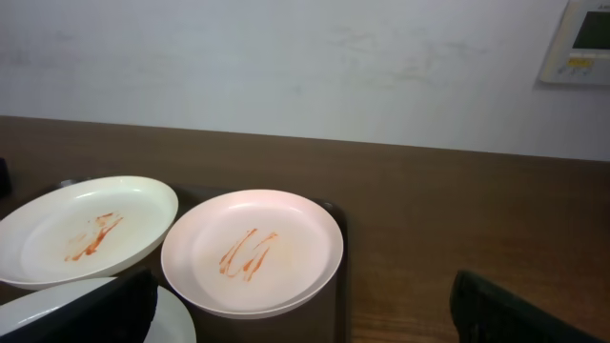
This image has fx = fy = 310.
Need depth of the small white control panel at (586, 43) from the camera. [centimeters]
Its depth is about 49 centimeters.
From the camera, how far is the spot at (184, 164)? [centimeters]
Around 52 centimeters.
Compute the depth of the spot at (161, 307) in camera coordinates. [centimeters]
Depth: 26 centimeters.
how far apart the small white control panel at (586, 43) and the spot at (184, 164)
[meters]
Looks like 0.68 meters.
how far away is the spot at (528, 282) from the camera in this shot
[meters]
About 0.32 meters.
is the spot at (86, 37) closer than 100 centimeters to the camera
Yes
